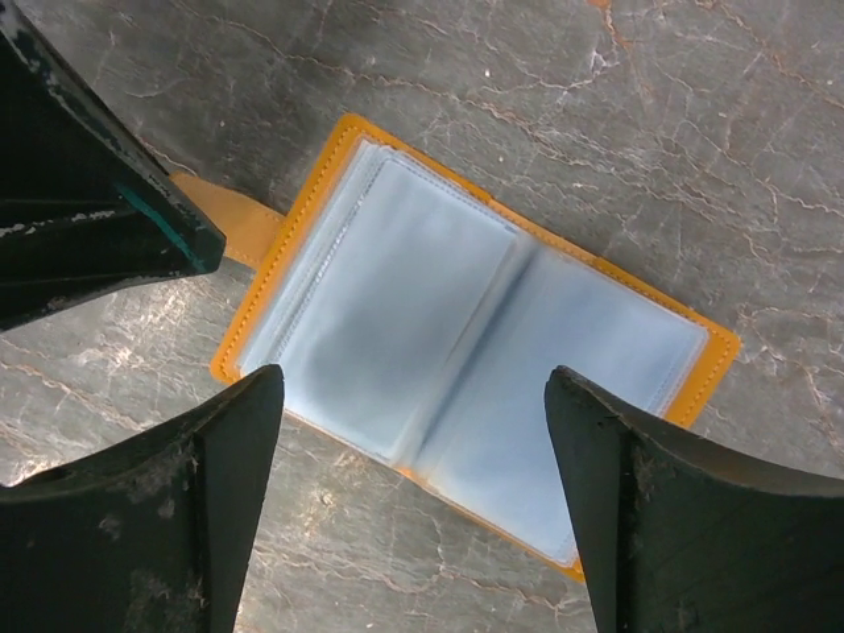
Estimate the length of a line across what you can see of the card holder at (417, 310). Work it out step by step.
True size ≈ 10.1 cm
Edges: (402, 471), (542, 229)
Size in the image = sqrt((542 - 402)^2 + (471 - 229)^2) = 280 px
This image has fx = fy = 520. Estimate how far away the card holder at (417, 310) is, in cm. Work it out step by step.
Distance = focal length * true size / size in the image = 520 * 10.1 / 280 = 18.8 cm
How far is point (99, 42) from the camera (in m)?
0.168
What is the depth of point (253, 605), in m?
0.203
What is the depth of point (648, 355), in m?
0.169
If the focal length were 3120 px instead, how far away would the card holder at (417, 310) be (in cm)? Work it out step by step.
Distance = focal length * true size / size in the image = 3120 * 10.1 / 280 = 112.5 cm
